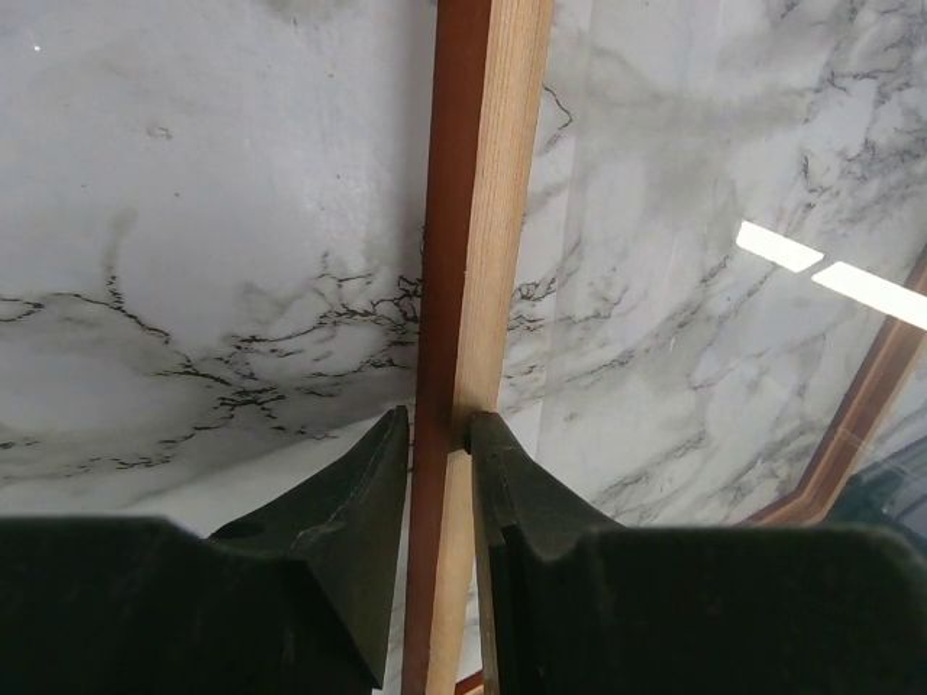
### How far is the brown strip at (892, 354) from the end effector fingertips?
35.5 cm

